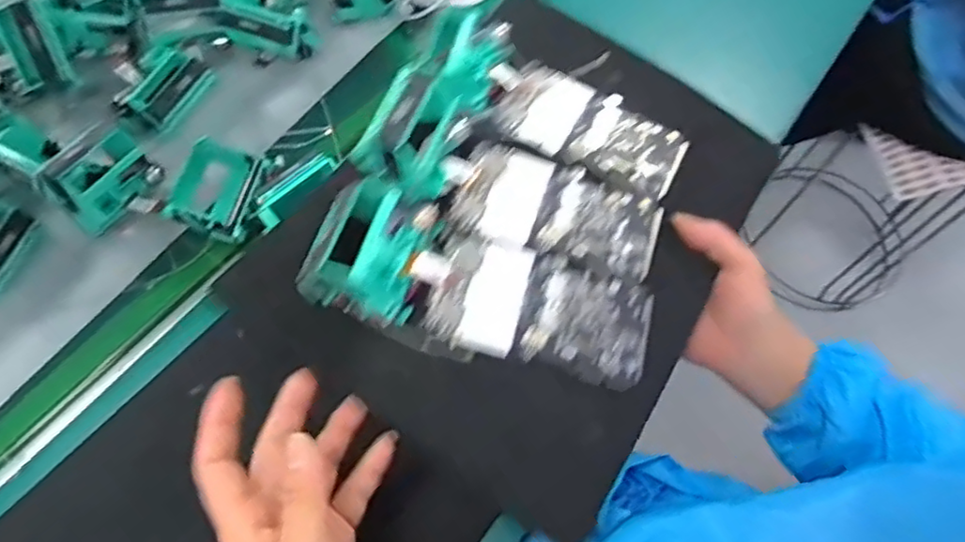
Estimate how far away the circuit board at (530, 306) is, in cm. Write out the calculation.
Edge pixels: (410, 269), (649, 332)
Actual size ≈ 14.8 cm
Apparent size = √((649 − 410)² + (332 − 269)²) = 247 px
Focal length ≈ 620 px
Distance = focal length × actual size ÷ apparent size = 620 × 14.8 ÷ 247 = 37.1 cm
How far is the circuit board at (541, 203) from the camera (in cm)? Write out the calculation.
Edge pixels: (459, 183), (656, 242)
Actual size ≈ 13.3 cm
Apparent size = √((656 − 459)² + (242 − 183)²) = 206 px
Distance = focal length × actual size ÷ apparent size = 620 × 13.3 ÷ 206 = 40.0 cm
